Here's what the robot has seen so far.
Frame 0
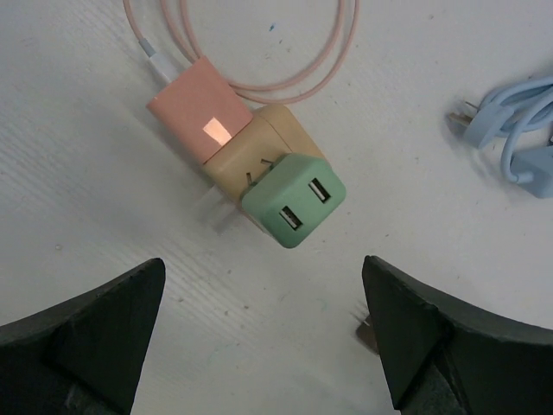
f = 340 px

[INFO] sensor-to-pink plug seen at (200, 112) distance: 17.6 centimeters
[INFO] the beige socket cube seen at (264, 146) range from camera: 18.3 centimeters
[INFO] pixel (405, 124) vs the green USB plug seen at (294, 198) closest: the green USB plug seen at (294, 198)
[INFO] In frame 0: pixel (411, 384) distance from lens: 9.7 centimeters
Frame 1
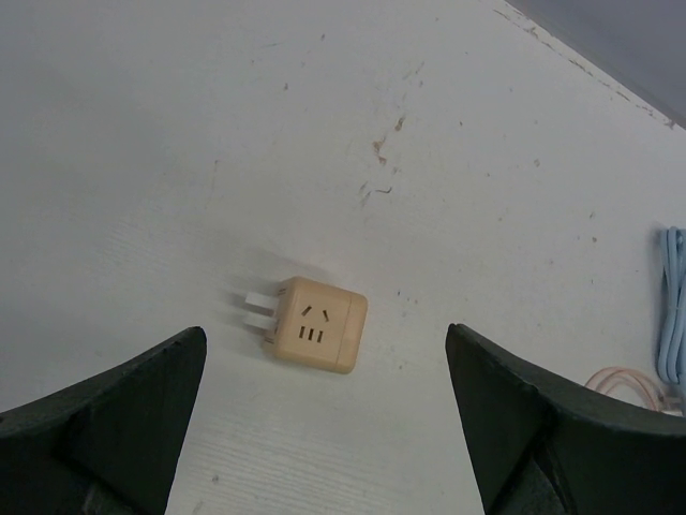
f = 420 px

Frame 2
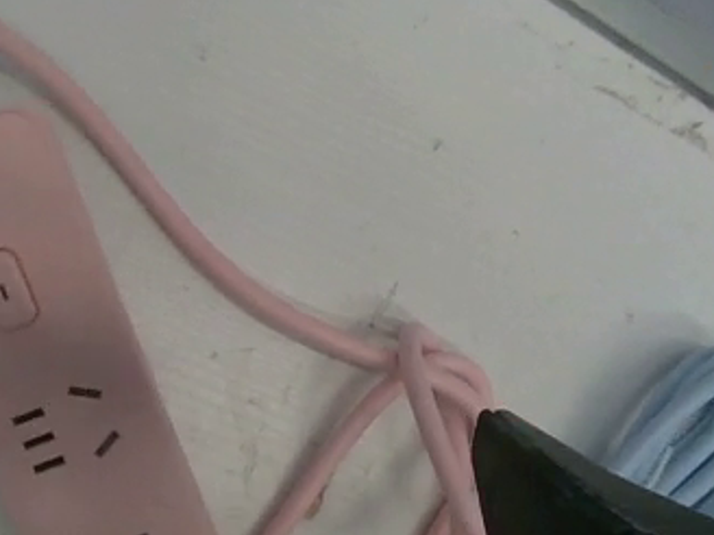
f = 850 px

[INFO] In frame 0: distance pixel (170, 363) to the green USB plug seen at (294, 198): 18.0 centimeters
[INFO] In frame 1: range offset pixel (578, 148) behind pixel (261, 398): 14.8 centimeters
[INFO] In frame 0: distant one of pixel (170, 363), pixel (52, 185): pixel (170, 363)
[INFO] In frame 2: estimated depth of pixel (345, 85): 28.4 centimeters
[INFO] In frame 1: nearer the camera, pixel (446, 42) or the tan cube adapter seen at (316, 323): the tan cube adapter seen at (316, 323)
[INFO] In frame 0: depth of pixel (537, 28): 30.5 centimeters
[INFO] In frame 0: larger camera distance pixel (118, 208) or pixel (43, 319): pixel (118, 208)
